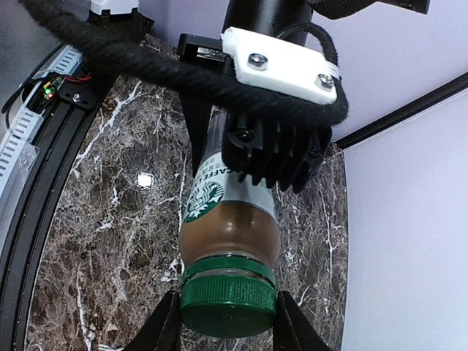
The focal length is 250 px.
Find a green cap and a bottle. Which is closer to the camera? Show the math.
Green cap: pixel (228, 301), depth: about 7.9 cm
Bottle: pixel (229, 233), depth: about 9.9 cm
Comparison: 7.9 < 9.9
Closer to the camera: green cap
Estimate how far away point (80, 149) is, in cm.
35.4
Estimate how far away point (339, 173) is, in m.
0.741
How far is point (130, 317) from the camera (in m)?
0.315
